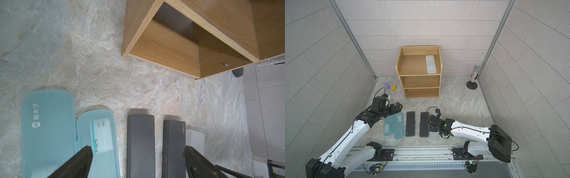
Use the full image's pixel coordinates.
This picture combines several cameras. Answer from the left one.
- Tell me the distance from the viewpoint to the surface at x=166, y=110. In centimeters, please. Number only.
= 31.3
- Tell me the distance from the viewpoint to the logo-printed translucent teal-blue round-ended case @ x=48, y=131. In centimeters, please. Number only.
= 17.1
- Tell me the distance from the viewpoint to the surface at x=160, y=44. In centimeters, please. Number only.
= 30.5
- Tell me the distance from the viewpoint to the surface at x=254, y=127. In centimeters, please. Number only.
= 54.0
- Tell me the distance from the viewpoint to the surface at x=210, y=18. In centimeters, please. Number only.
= 15.9
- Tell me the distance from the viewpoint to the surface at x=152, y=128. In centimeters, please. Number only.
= 25.3
